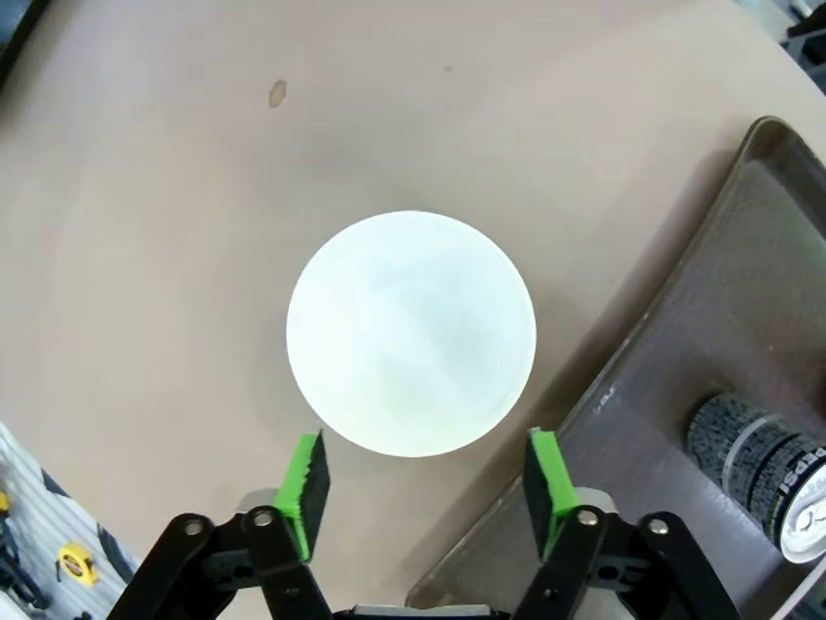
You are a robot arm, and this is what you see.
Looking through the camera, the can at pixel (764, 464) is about 0.161 m away.
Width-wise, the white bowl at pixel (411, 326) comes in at 0.109 m.
